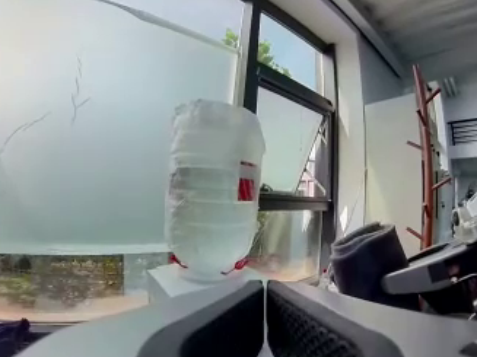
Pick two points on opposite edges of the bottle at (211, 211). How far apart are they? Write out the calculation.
Real size ≈ 44.6 cm
Edge pixels: (205, 276), (221, 103)
Apparent size = √((221 - 205)² + (276 - 103)²) = 174 px
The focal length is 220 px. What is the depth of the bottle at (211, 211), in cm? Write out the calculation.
Distance from the camera = focal length · real size / apparent size = 220 · 44.6 / 174 = 56.4 cm
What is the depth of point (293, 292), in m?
0.094
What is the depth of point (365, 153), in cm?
160.6
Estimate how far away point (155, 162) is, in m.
1.020
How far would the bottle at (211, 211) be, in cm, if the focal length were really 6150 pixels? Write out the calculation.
Distance from the camera = focal length · real size / apparent size = 6150 · 44.6 / 174 = 1576.4 cm
